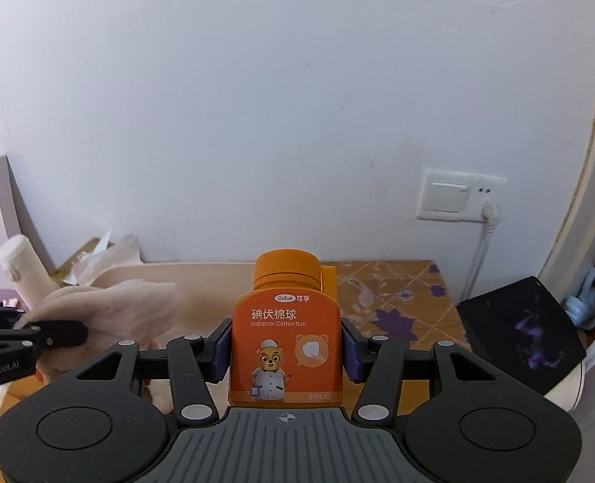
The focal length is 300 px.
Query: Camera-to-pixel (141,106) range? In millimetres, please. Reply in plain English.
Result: Pixel (141,106) sits 324 millimeters from the camera.
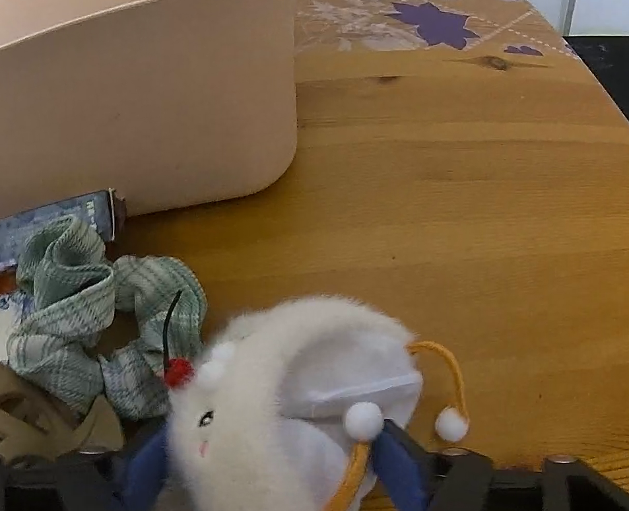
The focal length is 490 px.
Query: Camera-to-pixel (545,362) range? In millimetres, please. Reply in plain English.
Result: Pixel (545,362) sits 166 millimeters from the camera.
